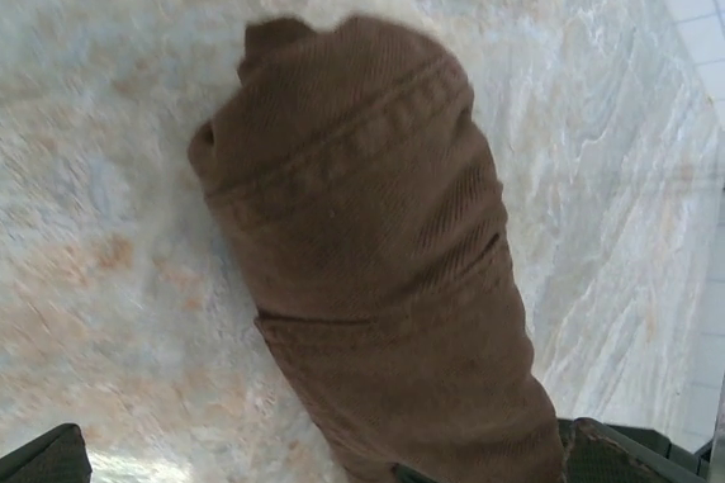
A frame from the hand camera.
Q1. Camera-to-roll located at x=383, y=261 range in cm? Roughly is fine. Answer in a sentence.
A1. I'd estimate 13 centimeters.

Q2. The gripper must shift which way to line up with the roll located at x=383, y=261, left or right? Tell me briefly.
A2. Should be right.

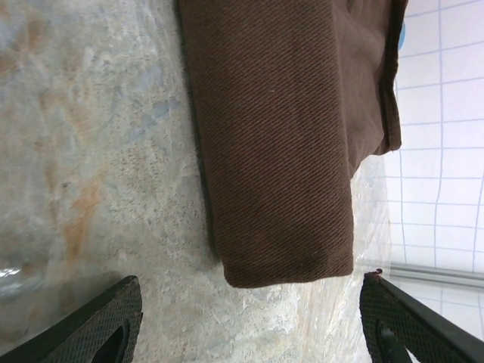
Q3. Camera-to-folded pants located at x=280, y=151 range in cm? Roughly is fine. Answer in a sentence.
A3. I'd estimate 12 centimeters.

Q4. The gripper must shift which way to line up with the folded pants located at x=280, y=151, left or right? Tell me briefly.
A4. Should be right.

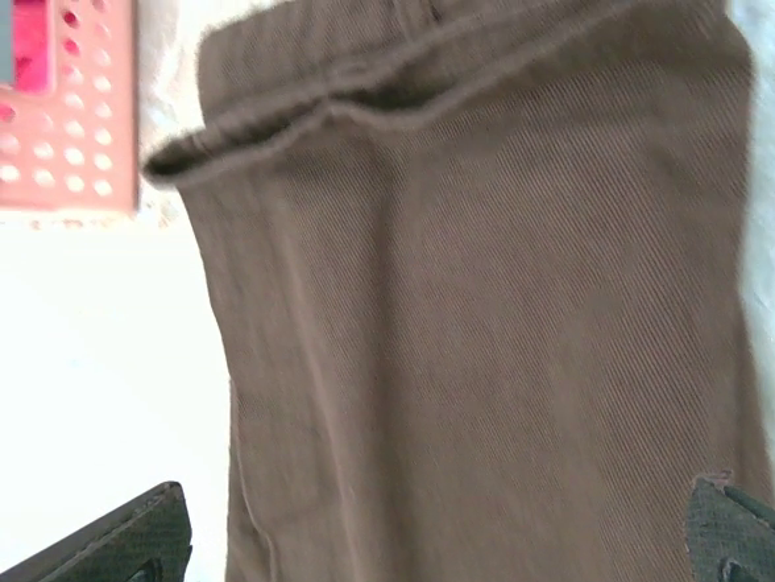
Q5. Camera-to-ribbed waistband located at x=270, y=64 range in cm? Roughly is fine. Answer in a sentence.
A5. I'd estimate 22 centimeters.

Q6. The gripper must shift which way to line up with the ribbed waistband located at x=270, y=64, left or right? Tell me briefly.
A6. Should be left.

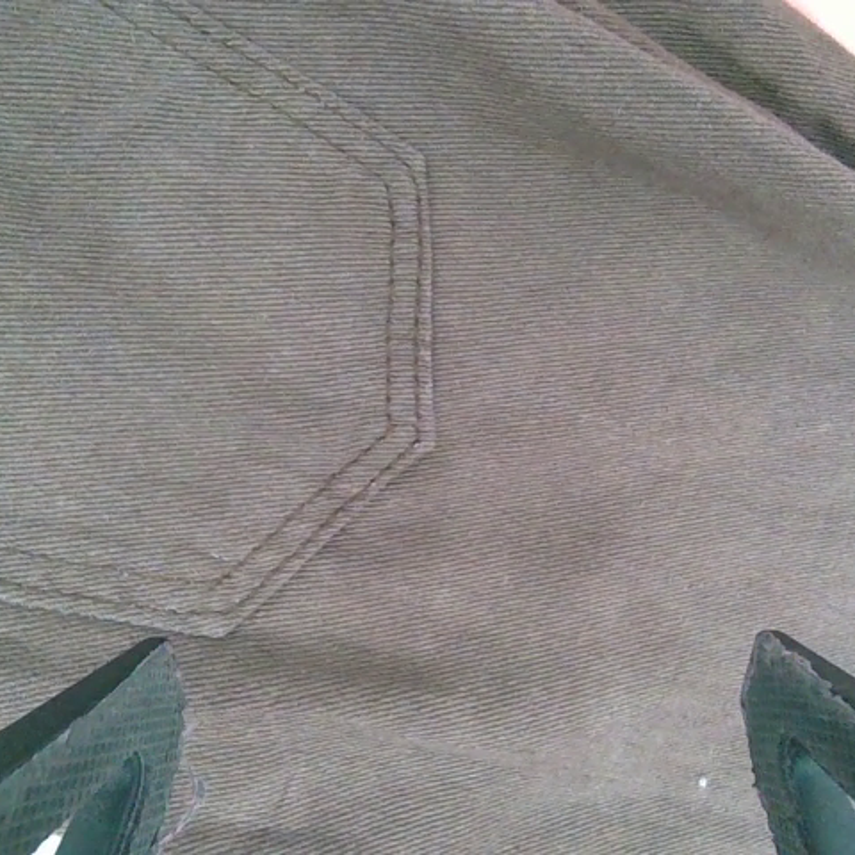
Q7. Camera-to-pocket located at x=243, y=319 range in cm? Roughly is fine. Answer in a sentence.
A7. I'd estimate 16 centimeters.

Q8. The gripper must shift which way to line up with the pocket located at x=243, y=319, left or right? Tell me briefly.
A8. Should be left.

